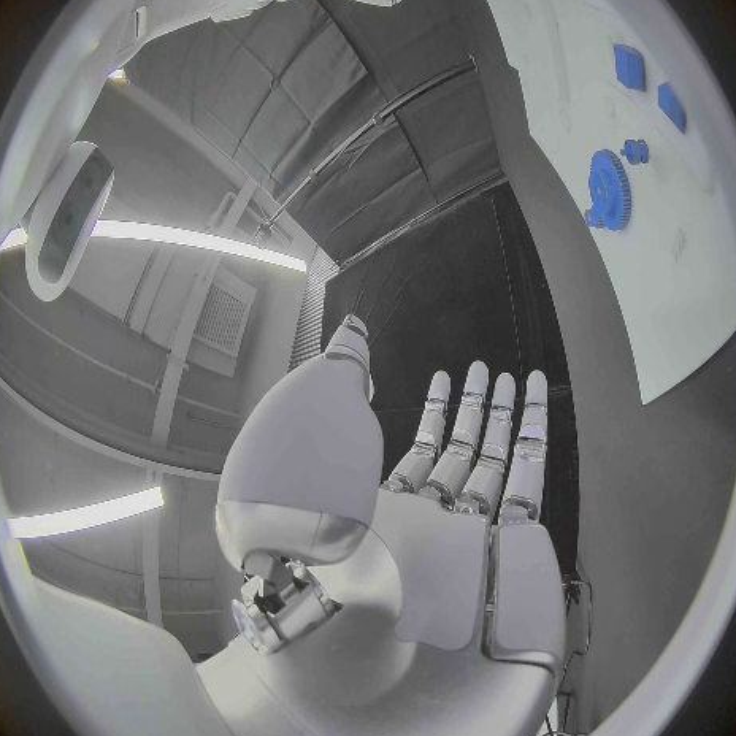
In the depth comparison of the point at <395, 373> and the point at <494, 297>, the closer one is the point at <494, 297>.
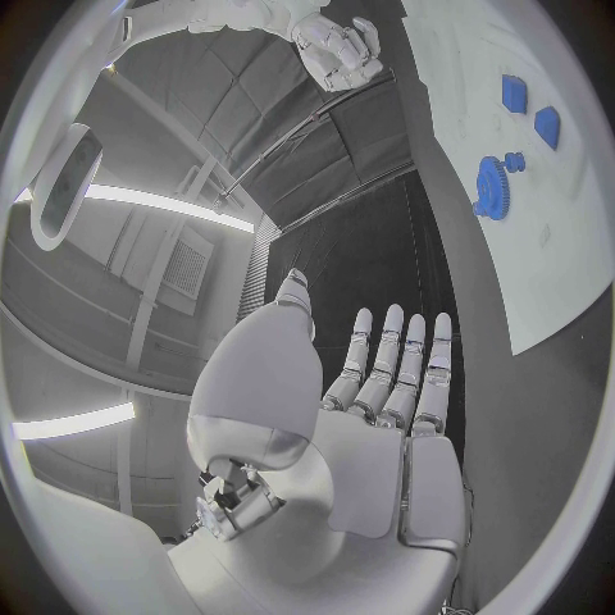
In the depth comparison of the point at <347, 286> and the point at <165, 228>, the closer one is the point at <347, 286>.
